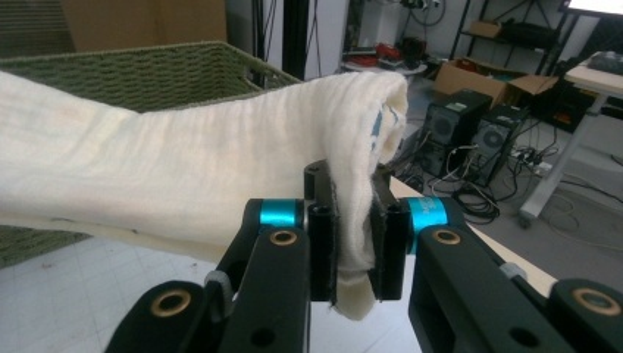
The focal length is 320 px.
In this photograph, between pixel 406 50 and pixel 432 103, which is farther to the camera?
pixel 406 50

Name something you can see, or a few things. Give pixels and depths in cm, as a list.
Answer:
- basket (160, 72): 53.7 cm
- cloth (182, 161): 15.3 cm

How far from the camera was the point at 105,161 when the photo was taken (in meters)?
0.154

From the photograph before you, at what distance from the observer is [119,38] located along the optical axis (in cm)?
153.5

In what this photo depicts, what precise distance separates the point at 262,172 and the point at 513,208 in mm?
1689

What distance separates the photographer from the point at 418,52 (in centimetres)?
300.9

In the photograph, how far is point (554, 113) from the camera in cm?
223.2

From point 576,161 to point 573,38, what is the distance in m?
1.023

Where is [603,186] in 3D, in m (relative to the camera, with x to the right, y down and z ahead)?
(1.578, 0.054, 1.714)

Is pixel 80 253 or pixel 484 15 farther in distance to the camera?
pixel 484 15

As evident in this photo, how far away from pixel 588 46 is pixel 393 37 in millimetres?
1448

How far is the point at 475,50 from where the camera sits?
2920 mm

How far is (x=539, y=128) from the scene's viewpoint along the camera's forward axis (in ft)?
7.192

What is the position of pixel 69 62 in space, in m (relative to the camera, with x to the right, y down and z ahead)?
(-0.347, -0.163, 0.456)

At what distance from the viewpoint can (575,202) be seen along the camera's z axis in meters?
1.580

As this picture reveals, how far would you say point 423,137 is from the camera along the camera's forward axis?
1.631 metres

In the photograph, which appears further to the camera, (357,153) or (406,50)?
(406,50)

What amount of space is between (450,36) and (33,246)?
3.273 m
